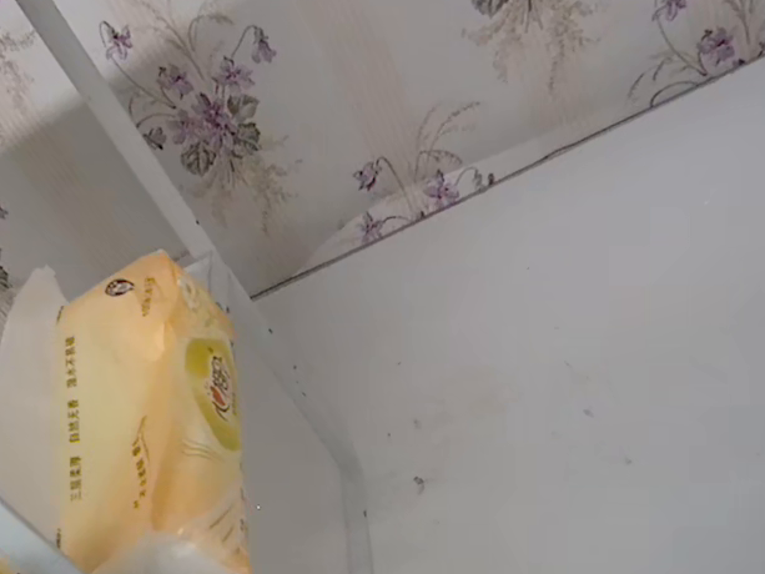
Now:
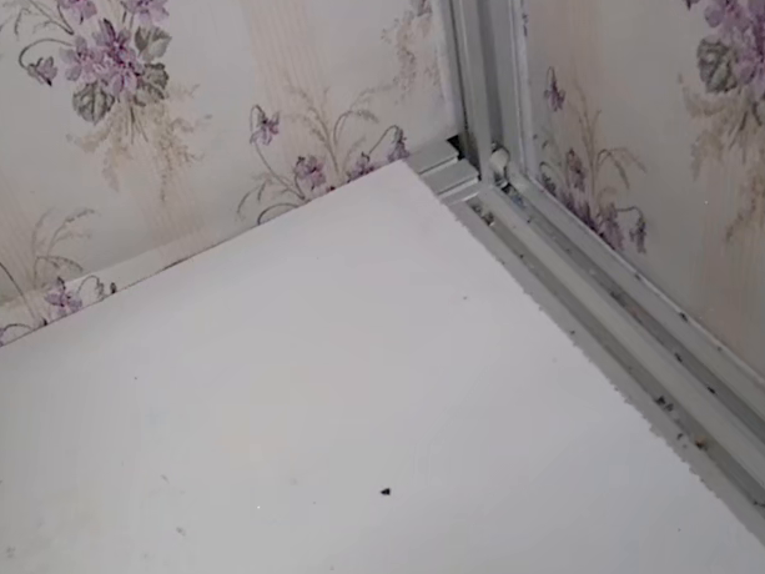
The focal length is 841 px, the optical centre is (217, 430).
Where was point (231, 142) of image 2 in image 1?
[631, 22]
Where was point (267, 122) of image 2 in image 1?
out of view
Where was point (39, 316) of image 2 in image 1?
[417, 208]
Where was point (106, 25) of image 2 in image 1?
out of view
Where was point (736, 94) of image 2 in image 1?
out of view
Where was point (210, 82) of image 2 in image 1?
out of view
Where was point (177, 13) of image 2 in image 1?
out of view
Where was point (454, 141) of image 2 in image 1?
out of view
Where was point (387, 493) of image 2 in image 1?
out of view
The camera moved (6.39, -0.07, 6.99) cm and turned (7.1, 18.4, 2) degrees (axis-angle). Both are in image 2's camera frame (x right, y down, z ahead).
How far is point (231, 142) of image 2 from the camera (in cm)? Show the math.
In image 1: (631, 22)
Lens distortion: small, but non-square pixels can throw off triangulation
Depth ≈ 57.8 cm
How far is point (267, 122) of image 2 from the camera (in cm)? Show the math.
In image 1: out of view, so can't triangulate
Depth ≈ 57.5 cm
